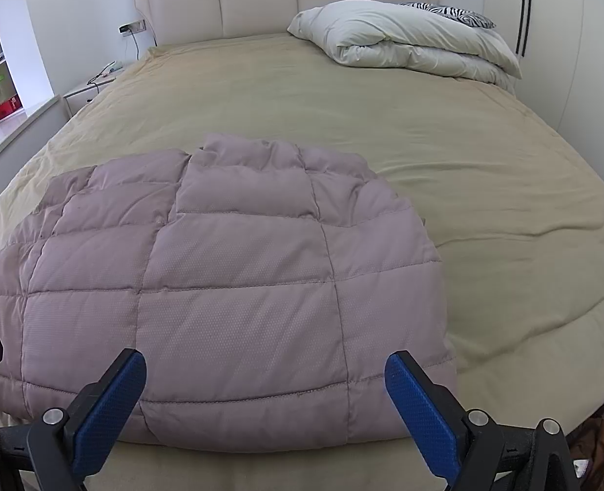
Please tell me the depth of the point at (273, 145) as seen from the camera. -> About 33.9 centimetres
Answer this for the image: the point at (92, 276) closer to the camera than the point at (287, 439)? -> No
Determine whether the point at (402, 63) is located at a distance greater than 40 centimetres from the camera. -> Yes
Is the point at (31, 184) out past 30 centimetres from the camera? -> Yes
